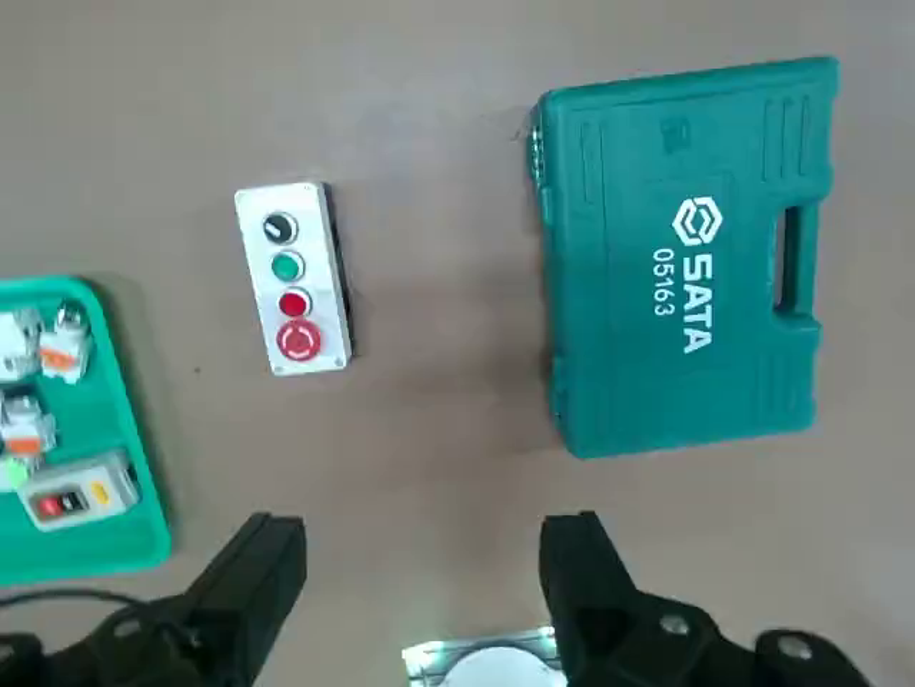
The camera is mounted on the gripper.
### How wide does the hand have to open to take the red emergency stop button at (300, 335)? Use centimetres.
3.9 centimetres

